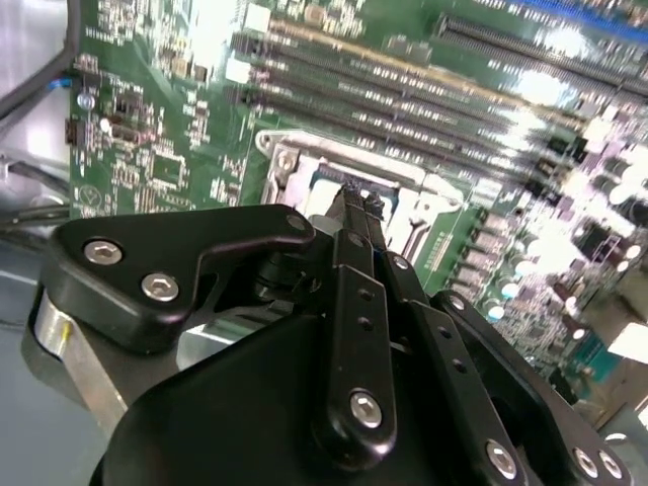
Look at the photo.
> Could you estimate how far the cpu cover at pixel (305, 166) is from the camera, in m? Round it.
approx. 0.19 m
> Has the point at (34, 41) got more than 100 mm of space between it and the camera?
yes
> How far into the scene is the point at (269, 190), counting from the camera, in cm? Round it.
approx. 20 cm
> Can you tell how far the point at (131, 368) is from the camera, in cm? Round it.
approx. 7 cm
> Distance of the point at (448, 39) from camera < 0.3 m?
yes
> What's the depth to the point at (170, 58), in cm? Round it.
approx. 18 cm
